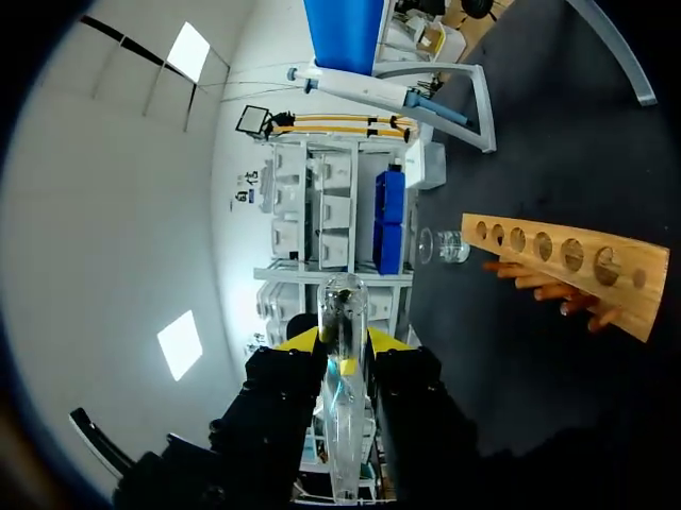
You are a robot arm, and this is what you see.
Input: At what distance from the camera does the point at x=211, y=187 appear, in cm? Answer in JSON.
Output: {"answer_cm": 231.8}
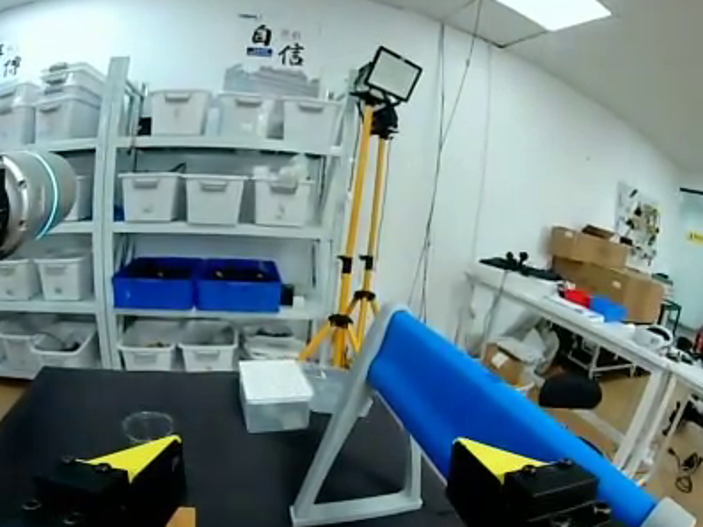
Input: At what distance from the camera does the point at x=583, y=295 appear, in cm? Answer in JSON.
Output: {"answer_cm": 178.1}
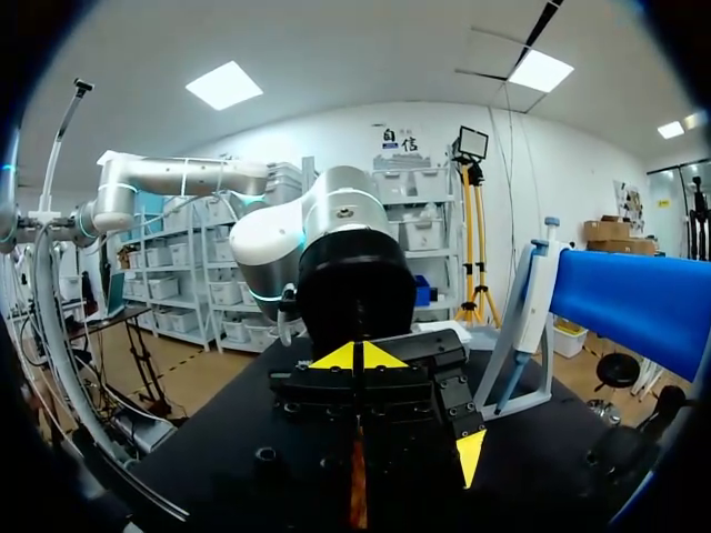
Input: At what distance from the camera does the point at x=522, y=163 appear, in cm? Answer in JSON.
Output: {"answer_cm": 208.0}
